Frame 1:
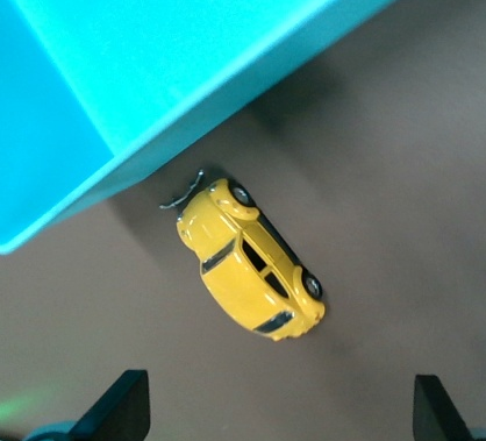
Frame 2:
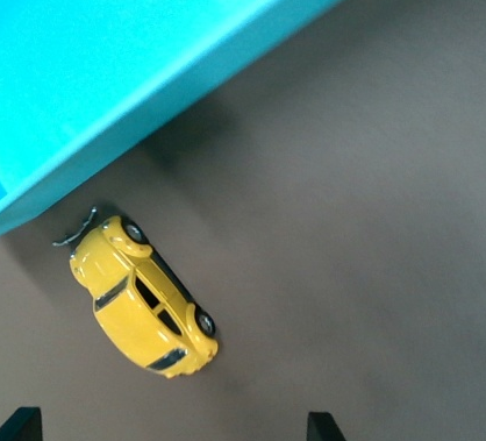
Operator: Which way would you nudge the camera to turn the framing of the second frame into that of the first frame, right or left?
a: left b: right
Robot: a
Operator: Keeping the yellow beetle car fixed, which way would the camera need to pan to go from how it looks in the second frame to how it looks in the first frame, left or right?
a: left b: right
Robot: a
